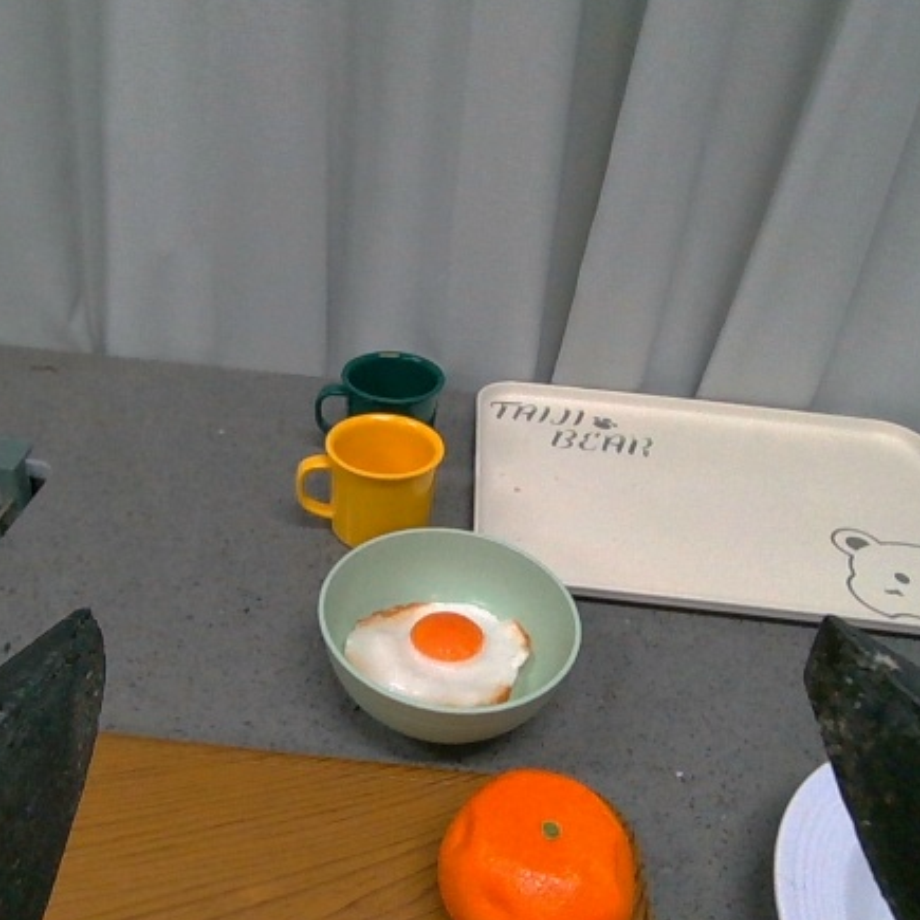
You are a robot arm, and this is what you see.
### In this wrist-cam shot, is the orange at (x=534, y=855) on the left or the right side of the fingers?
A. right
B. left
A

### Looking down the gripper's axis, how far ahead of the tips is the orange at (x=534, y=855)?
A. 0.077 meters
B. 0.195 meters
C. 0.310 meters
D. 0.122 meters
D

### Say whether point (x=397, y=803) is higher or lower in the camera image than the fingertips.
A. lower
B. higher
A

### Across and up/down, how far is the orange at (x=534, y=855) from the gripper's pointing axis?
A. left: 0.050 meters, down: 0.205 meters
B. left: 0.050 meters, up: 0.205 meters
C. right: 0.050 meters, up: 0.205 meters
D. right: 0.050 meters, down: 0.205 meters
D

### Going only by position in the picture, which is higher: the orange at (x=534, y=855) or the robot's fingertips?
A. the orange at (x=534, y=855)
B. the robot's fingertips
B

